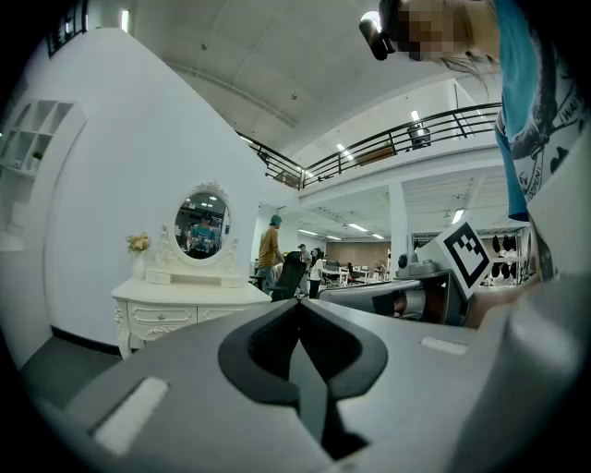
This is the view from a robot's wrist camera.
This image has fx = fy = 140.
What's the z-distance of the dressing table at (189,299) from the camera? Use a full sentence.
The distance between the lens and the dressing table at (189,299) is 62.7 cm.
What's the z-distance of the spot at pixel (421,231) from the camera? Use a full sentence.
The distance between the lens and the spot at pixel (421,231) is 172.7 cm.
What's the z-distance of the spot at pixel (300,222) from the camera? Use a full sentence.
The distance between the lens and the spot at pixel (300,222) is 518.3 cm.
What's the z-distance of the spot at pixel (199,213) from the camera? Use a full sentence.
The distance between the lens and the spot at pixel (199,213) is 100.3 cm.
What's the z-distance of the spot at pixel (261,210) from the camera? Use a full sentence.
The distance between the lens and the spot at pixel (261,210) is 401.4 cm.
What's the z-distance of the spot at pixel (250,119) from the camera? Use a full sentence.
The distance between the lens and the spot at pixel (250,119) is 381.6 cm.
